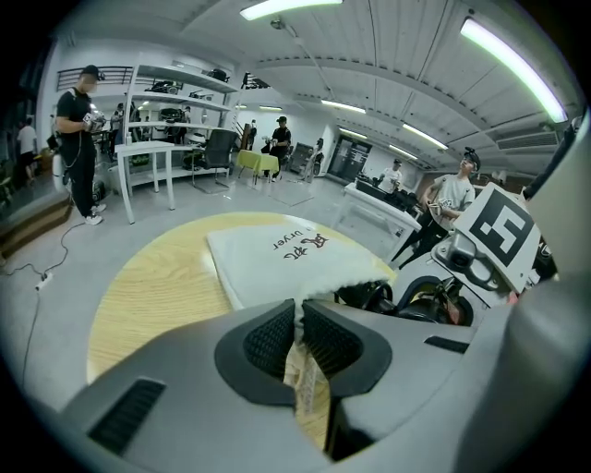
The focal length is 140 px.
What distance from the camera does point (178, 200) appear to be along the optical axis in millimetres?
1615

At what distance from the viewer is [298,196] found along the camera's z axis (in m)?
3.29

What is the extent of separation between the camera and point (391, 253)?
2.999 ft

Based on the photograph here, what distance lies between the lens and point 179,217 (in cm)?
135.0

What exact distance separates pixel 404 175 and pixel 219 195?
6.92 metres

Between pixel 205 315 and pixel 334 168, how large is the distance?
6.91 meters

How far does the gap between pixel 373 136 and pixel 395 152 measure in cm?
119.9

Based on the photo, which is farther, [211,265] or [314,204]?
[314,204]

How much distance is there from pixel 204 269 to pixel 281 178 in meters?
4.44

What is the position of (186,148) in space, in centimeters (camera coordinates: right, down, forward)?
(-184.1, -142.0, 175.5)

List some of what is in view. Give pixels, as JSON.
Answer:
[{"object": "bag", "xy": [278, 254]}]

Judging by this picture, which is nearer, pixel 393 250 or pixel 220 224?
pixel 220 224

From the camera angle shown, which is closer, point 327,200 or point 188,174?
point 188,174

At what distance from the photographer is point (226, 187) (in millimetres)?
2449

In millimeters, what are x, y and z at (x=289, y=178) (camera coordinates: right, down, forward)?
(-231, -1879, 4630)

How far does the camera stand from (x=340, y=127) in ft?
17.14

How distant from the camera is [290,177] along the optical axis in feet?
15.76

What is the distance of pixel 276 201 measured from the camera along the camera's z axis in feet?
8.51
